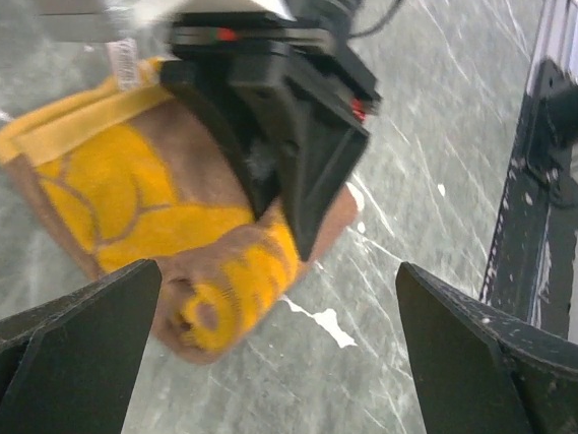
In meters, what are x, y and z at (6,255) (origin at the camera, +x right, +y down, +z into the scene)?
(-0.147, 0.020, 0.228)

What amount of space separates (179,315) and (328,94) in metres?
0.124

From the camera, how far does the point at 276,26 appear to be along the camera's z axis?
0.169 m

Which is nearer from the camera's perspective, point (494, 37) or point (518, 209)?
point (518, 209)

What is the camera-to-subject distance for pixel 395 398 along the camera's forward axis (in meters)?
0.314

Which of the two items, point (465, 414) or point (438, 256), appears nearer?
point (465, 414)

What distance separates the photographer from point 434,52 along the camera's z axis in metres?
0.460

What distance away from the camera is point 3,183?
0.778 ft

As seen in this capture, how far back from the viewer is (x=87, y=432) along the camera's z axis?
4.01 inches

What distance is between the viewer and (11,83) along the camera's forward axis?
25.4 cm

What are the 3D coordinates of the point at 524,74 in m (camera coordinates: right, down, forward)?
(0.293, -0.176, 0.538)

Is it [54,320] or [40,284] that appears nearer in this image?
[54,320]

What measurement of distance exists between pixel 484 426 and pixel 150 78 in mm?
277

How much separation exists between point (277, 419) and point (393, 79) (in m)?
0.312

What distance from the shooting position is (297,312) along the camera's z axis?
11.70 inches

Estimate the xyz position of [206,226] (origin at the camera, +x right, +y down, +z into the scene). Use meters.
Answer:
(-0.049, 0.006, 0.265)

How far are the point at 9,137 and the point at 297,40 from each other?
0.155 m

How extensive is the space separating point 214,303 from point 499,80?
45.9 centimetres

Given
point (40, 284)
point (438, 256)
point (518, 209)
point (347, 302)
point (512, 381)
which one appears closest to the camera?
point (512, 381)

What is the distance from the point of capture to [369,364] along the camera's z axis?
31.3cm

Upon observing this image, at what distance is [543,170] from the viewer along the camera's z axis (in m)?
0.481

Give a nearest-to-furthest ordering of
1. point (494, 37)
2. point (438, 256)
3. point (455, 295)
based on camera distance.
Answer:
point (455, 295), point (438, 256), point (494, 37)

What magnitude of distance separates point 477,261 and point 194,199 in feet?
0.891
